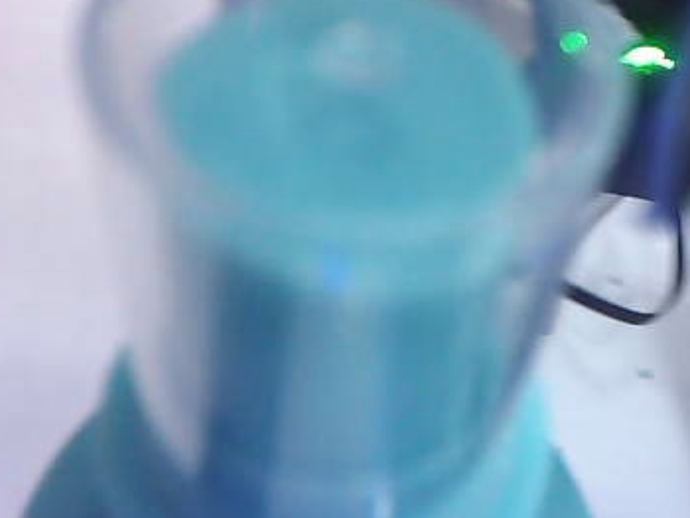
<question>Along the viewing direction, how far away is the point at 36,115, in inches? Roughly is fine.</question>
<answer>12</answer>
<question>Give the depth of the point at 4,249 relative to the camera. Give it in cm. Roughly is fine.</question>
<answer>28</answer>
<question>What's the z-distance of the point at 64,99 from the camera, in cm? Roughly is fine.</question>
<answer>32</answer>
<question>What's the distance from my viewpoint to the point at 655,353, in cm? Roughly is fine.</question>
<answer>45</answer>
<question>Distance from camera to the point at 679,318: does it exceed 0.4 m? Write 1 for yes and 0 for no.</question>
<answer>1</answer>
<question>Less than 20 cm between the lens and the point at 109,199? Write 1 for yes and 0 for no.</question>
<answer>0</answer>
